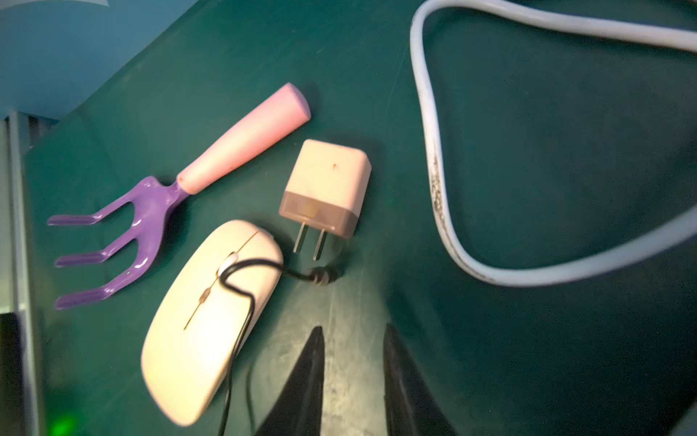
forward fingertip travel left to the peach cube-shaped plastic USB charger: 2.4 in
gripper centering move for the peach cube-shaped plastic USB charger: left by 0.7 in and up by 1.5 in
